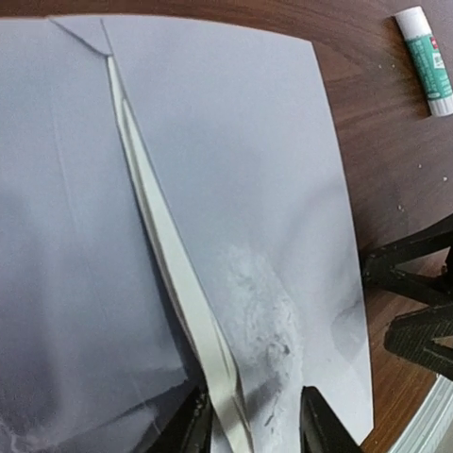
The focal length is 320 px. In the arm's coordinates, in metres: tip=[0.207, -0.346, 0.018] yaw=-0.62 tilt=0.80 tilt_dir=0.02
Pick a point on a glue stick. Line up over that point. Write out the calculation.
Glue stick: at (421, 42)
Where the gripper would land: (242, 394)
Gap right in the picture ≈ 0.153 m
Gap up in the picture ≈ 0.200 m
Picture right, in the arm's axes = (cos(yaw), sin(yaw)) = (cos(-0.62), sin(-0.62)) = (0.814, -0.581)
Picture up, in the arm's axes = (-sin(yaw), cos(yaw)) = (0.581, 0.814)
Move = gap right · picture right + gap up · picture up = 0.153 · (0.814, -0.581) + 0.200 · (0.581, 0.814) = (0.241, 0.074) m
New position = tip + move = (0.207, -0.346) + (0.241, 0.074) = (0.448, -0.272) m
Length of the move = √(0.241² + 0.074²) = 0.252 m
Already lined up (within 0.02 m)? 0.252 ≥ 0.02, so no
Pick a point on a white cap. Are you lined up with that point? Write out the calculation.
White cap: at (412, 23)
Where the gripper would land: (242, 394)
Gap right in the picture ≈ 0.145 m
Gap up in the picture ≈ 0.214 m
Picture right, in the arm's axes = (cos(yaw), sin(yaw)) = (cos(-0.62), sin(-0.62)) = (0.814, -0.581)
Picture up, in the arm's axes = (-sin(yaw), cos(yaw)) = (0.581, 0.814)
Move = gap right · picture right + gap up · picture up = 0.145 · (0.814, -0.581) + 0.214 · (0.581, 0.814) = (0.242, 0.090) m
New position = tip + move = (0.207, -0.346) + (0.242, 0.090) = (0.449, -0.256) m
Length of the move = √(0.242² + 0.090²) = 0.258 m
Lined up (within 0.02 m)? 0.258 ≥ 0.02, so no
